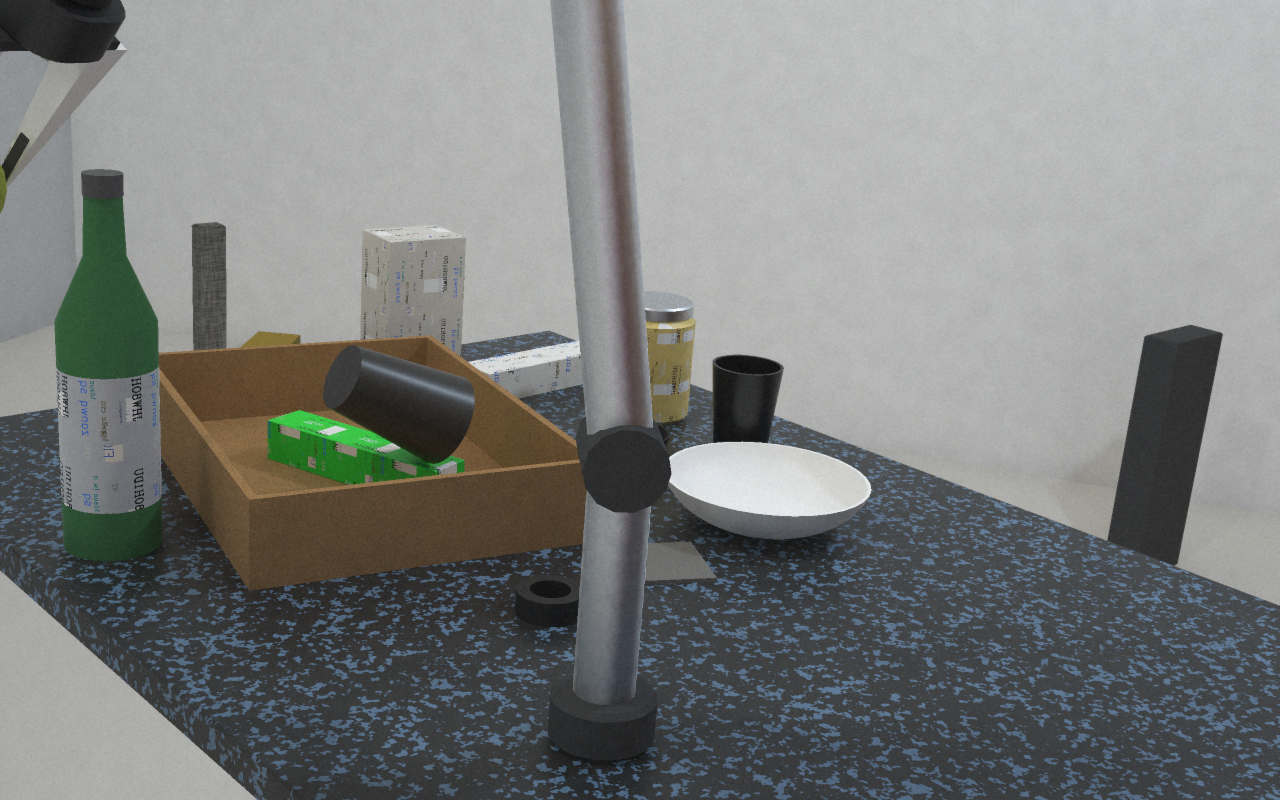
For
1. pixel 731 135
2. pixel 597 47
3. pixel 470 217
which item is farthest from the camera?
pixel 470 217

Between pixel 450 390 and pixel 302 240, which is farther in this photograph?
pixel 302 240

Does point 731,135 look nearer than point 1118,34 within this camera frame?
No

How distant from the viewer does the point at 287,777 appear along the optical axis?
3.049ft

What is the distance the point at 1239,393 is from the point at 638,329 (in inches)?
138.53

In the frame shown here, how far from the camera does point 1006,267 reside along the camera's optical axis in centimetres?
413.2

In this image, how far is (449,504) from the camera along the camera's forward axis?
4.046 ft

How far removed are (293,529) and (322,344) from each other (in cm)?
41.9

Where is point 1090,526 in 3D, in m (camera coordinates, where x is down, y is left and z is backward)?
(0.324, -1.155, -3.912)

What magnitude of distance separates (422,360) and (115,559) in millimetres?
483

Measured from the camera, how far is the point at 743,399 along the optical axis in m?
1.469

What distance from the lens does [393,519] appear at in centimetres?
121.3

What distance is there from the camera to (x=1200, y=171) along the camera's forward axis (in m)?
3.924

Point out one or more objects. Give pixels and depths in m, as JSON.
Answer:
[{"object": "bottle", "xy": [108, 391], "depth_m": 1.162}, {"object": "bowl", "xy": [767, 488], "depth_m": 1.445}]

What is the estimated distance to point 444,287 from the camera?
67.05 inches

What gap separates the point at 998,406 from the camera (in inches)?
166.94

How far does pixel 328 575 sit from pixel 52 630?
1.989 m

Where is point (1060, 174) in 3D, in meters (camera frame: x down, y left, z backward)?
(-0.595, -1.109, -4.026)
